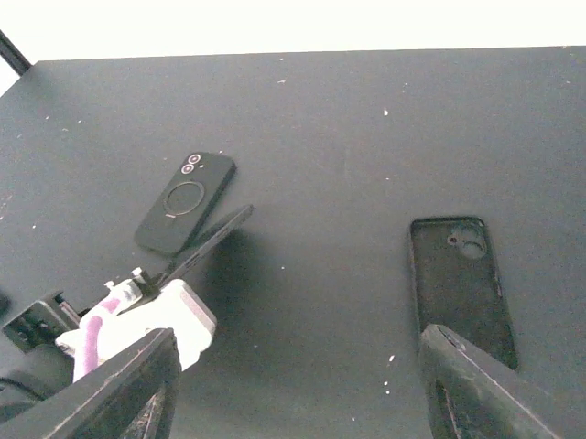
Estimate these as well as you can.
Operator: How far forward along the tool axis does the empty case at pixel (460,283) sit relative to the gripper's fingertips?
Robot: About 198 millimetres, forward only.
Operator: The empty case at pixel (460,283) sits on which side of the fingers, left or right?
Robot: From what I can see, right.
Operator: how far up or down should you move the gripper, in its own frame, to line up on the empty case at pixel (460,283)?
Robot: It's 122 millimetres down in the gripper's frame.
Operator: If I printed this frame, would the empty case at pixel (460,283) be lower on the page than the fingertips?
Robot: No.
